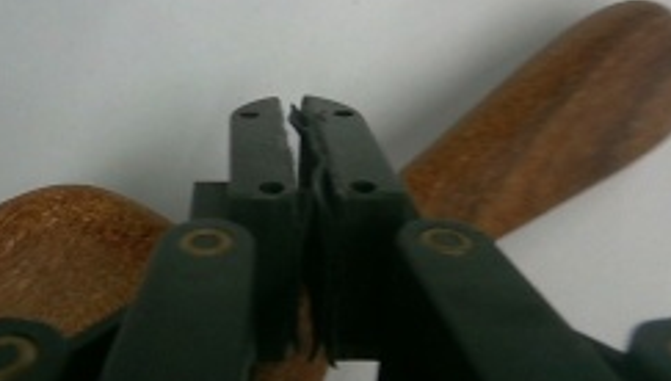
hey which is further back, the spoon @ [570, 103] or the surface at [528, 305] the spoon @ [570, 103]
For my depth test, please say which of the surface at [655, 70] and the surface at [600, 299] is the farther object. the surface at [600, 299]
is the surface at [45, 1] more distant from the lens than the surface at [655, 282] no
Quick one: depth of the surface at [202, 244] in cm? ~7.2 cm
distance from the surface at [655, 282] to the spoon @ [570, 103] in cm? ~6.8 cm
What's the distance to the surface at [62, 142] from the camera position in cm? ~11.6 cm
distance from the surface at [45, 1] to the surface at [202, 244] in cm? ~7.3 cm
